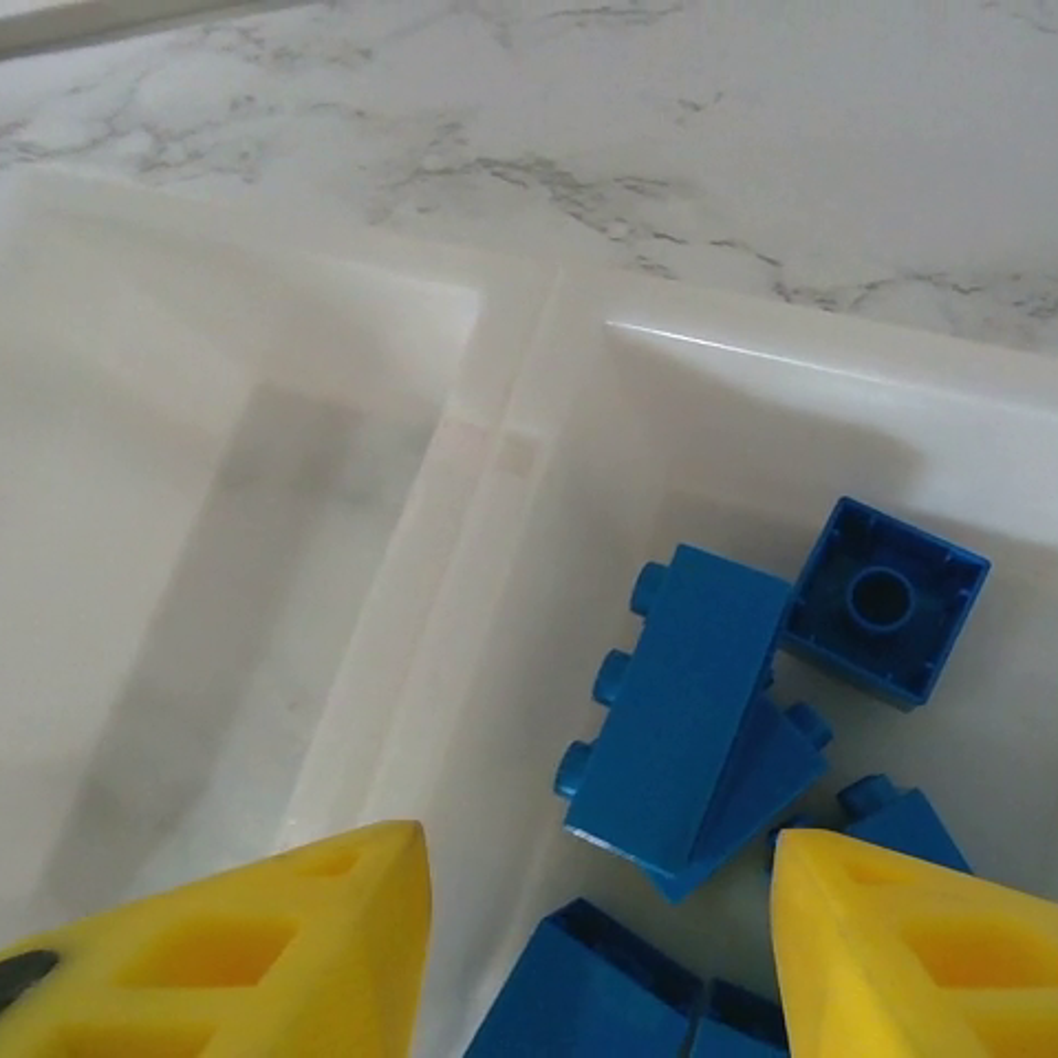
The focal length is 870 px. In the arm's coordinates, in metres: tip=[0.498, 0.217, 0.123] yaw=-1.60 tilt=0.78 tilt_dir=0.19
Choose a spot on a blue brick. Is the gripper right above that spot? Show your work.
Blue brick: pixel (644, 783)
Going straight down, the gripper lands at: (654, 861)
Offset right in the picture ~ -0.001 m
Offset up in the picture ~ 0.011 m
Picture right, in the arm's axes = (cos(yaw), sin(yaw)) = (cos(-1.60), sin(-1.60)) = (-0.029, -1.000)
Picture up, in the arm's axes = (-sin(yaw), cos(yaw)) = (1.000, -0.029)
Move = offset right * picture right + offset up * picture up = -0.001 * (-0.029, -1.000) + 0.011 * (1.000, -0.029) = (0.011, 0.001) m
Goal = tip + move = (0.498, 0.217) + (0.011, 0.001) = (0.509, 0.218) m
Length of the move = sqrt(0.011**2 + 0.001**2) = 0.011 m
Lined up (within 0.02 m)? 0.011 < 0.02, so yes
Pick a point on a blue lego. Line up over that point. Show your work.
Blue lego: pixel (884, 594)
Going straight down, the gripper lands at: (654, 861)
Offset right in the picture ~ 0.041 m
Offset up in the picture ~ 0.050 m
Picture right, in the arm's axes = (cos(yaw), sin(yaw)) = (cos(-1.60), sin(-1.60)) = (-0.029, -1.000)
Picture up, in the arm's axes = (-sin(yaw), cos(yaw)) = (1.000, -0.029)
Move = offset right * picture right + offset up * picture up = 0.041 * (-0.029, -1.000) + 0.050 * (1.000, -0.029) = (0.049, -0.042) m
Goal = tip + move = (0.498, 0.217) + (0.049, -0.042) = (0.547, 0.175) m
Length of the move = sqrt(0.049**2 + (-0.042)**2) = 0.065 m
Lined up before the move (within 0.02 m)? 0.065 >= 0.02, so no
